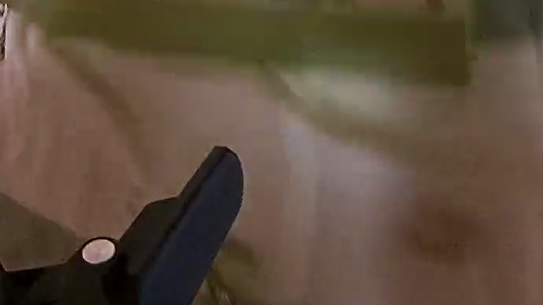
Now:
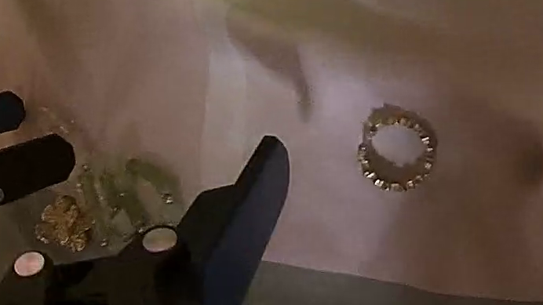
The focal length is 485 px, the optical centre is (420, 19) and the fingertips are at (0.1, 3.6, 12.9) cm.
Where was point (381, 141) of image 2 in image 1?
[420, 228]
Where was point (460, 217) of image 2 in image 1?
[478, 280]
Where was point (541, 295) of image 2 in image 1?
out of view
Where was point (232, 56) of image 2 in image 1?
[300, 160]
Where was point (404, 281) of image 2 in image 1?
out of view
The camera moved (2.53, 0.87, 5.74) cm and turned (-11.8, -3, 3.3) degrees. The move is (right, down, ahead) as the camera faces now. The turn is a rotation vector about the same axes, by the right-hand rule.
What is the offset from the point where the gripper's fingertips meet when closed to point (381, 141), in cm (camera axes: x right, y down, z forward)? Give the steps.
Same point in image 1: (420, 228)
Lens distortion: large, but it has little effect on this depth
With the camera's turn undone = (420, 228) rotated by (11.8, 3, -3.3) degrees = (453, 117)
Shift in x = 453 - 381 = 72 px
Pixels from centre = 453 - 420 = 33 px
Depth = (focal length * move right - pixels from centre * move ahead) / shift = (485 * 2.53 - 33 * 5.74) / 72 = (1227.05 - 189.42) / 72 = 1037.63 / 72 = 14.4 cm
Right of the camera = (x - centre x) * depth / focal length = (381 - 420) * 14.4 / 485 = -1.2 cm
Down from the camera = (y - centre y) * depth / focal length = (141 - 19) * 14.4 / 485 = 3.6 cm
Offset = (right, down, depth) - fingertips = (-1.2, 3.6, 14.4) - (0.1, 3.6, 12.9) = (-1.3, 0.0, 1.5) cm
Would the fingertips close on that exact spot? maybe
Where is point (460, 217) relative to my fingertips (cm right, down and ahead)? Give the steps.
Same point in image 1: (478, 280)
Lens distortion: too large to triangulate
Depth by eye: about 12.7 cm
Right of the camera: about 1.1 cm
Down from the camera: about 5.5 cm
Offset = (right, down, depth) - fingertips = (1.1, 5.5, 12.7) - (0.1, 3.6, 12.9) = (1.0, 1.9, -0.2) cm
Would the fingertips close on that exact spot? maybe
